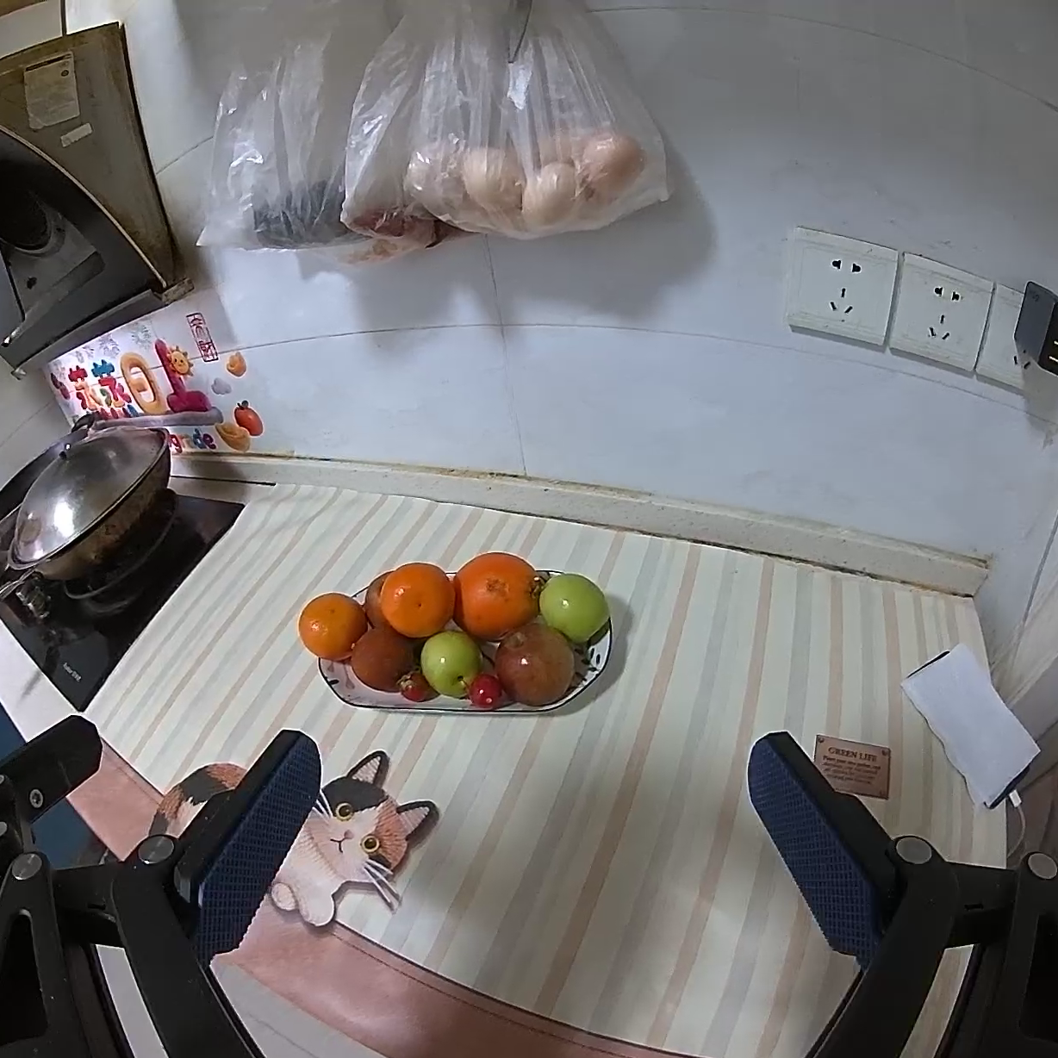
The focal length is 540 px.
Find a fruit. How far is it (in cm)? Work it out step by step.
Pixel: (494, 588)
Endpoints: (455, 596), (537, 596)
Apparent span = 537 − 455 = 82 px
Physical span ≈ 7.0 cm
Depth = focal length × physical span ÷ apparent span = 540 × 7.0 ÷ 82 = 46.1 cm
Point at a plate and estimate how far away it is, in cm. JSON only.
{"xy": [590, 659], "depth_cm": 46.0}
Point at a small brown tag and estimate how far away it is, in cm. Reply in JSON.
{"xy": [854, 768], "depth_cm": 36.6}
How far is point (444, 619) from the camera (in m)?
0.442
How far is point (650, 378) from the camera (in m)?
0.460
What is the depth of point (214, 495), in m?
0.771
